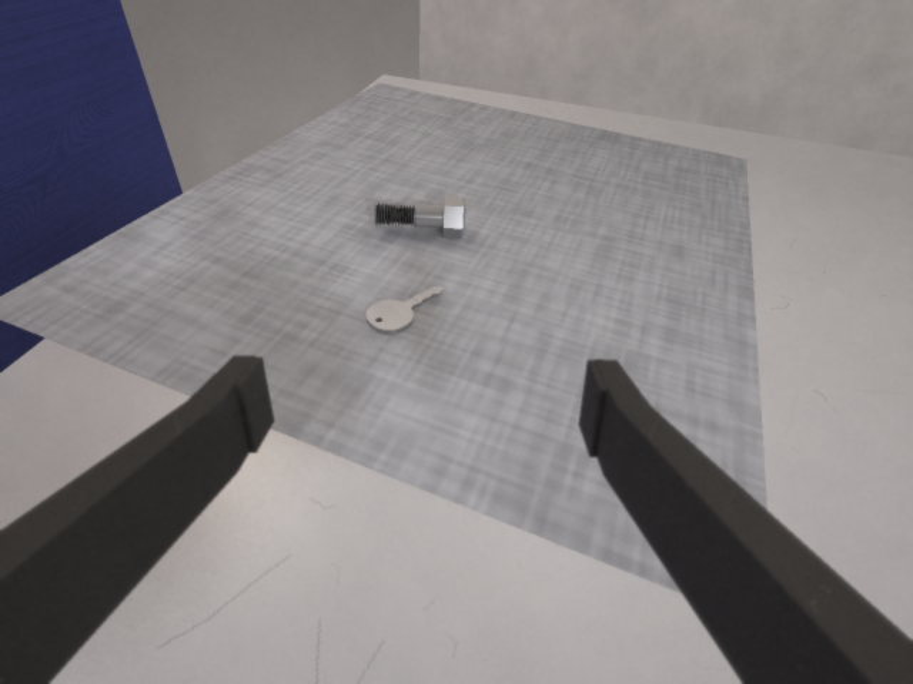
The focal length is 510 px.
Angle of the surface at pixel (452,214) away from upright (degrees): 31
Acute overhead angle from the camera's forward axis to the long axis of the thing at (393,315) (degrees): 51
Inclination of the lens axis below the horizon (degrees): 43
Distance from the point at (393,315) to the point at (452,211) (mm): 97
